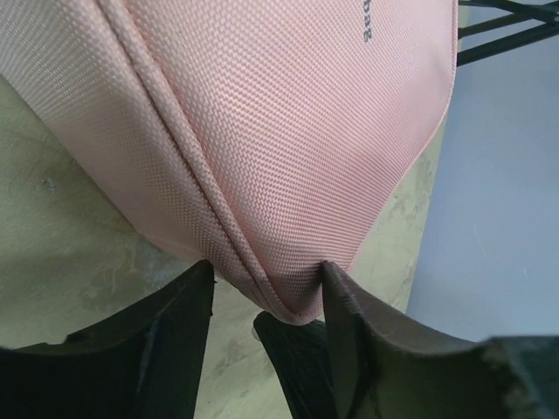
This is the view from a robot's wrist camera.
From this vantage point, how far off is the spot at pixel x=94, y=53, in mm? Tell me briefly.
I'd estimate 84 millimetres.
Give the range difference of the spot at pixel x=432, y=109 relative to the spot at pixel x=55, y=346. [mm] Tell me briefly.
By about 136 millimetres.
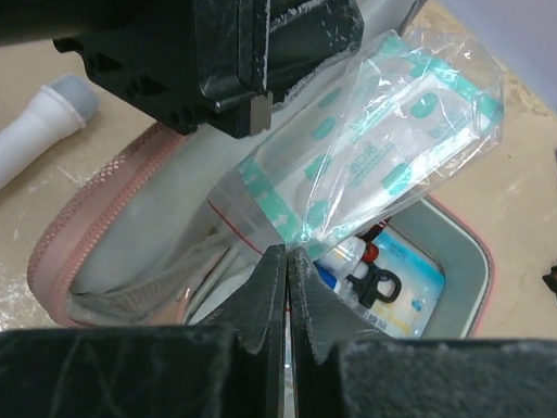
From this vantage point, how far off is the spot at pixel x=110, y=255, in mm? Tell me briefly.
I'd estimate 142 millimetres.
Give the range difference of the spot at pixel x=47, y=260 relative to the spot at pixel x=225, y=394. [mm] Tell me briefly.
By about 86 millimetres.
